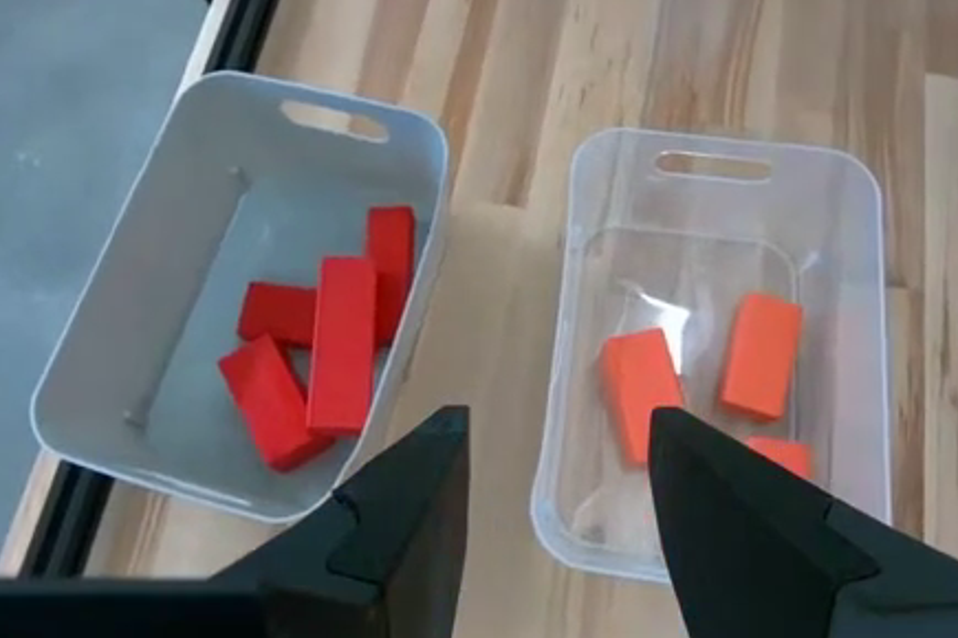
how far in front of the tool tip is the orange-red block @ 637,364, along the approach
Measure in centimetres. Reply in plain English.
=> The approach depth from the fingertips to the orange-red block @ 637,364 is about 21.8 centimetres.
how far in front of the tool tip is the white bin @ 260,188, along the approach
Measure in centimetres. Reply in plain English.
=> The approach depth from the fingertips to the white bin @ 260,188 is about 31.4 centimetres.
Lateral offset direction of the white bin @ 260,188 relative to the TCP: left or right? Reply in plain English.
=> To bring the tool in line with the white bin @ 260,188, nudge it left.
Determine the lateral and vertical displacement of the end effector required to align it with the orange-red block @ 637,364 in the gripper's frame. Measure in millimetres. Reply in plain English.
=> Aligning the claw with the orange-red block @ 637,364 in the gripper's own frame takes 51 millimetres right and 82 millimetres down.
